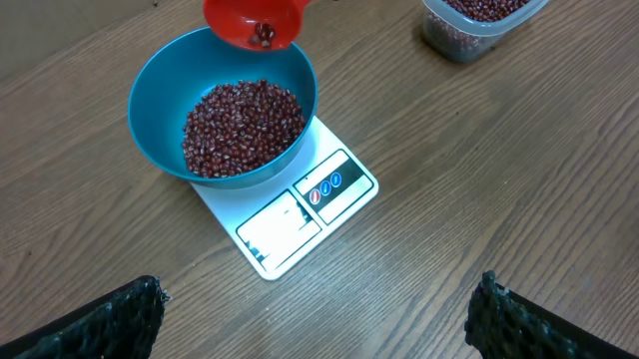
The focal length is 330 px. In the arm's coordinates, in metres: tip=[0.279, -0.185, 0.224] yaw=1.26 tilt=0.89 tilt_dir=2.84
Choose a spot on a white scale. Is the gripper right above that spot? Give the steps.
White scale: pixel (281, 214)
Spot straight below the gripper: (322, 318)
Offset right in the picture ≈ -0.042 m
Offset up in the picture ≈ 0.096 m
Picture right, in the arm's axes = (cos(yaw), sin(yaw)) = (cos(1.26), sin(1.26)) = (0.306, 0.952)
Picture up, in the arm's axes = (-sin(yaw), cos(yaw)) = (-0.952, 0.306)
Move = offset right × picture right + offset up × picture up = -0.042 × (0.306, 0.952) + 0.096 × (-0.952, 0.306) = (-0.104, -0.011) m
Goal = tip + move = (0.279, -0.185) + (-0.104, -0.011) = (0.175, -0.196) m
Distance to move = √((-0.104)² + (-0.011)²) = 0.105 m
Lined up (within 0.02 m)? 0.105 ≥ 0.02, so no
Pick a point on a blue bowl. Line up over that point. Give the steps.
Blue bowl: pixel (198, 63)
Spot straight below the gripper: (322, 318)
Offset right in the picture ≈ -0.130 m
Offset up in the picture ≈ 0.241 m
Picture right, in the arm's axes = (cos(yaw), sin(yaw)) = (cos(1.26), sin(1.26)) = (0.306, 0.952)
Picture up, in the arm's axes = (-sin(yaw), cos(yaw)) = (-0.952, 0.306)
Move = offset right × picture right + offset up × picture up = -0.130 × (0.306, 0.952) + 0.241 × (-0.952, 0.306) = (-0.269, -0.050) m
Goal = tip + move = (0.279, -0.185) + (-0.269, -0.050) = (0.010, -0.235) m
Distance to move = √((-0.269)² + (-0.050)²) = 0.274 m
Lined up before moving (within 0.02 m)? 0.274 ≥ 0.02, so no
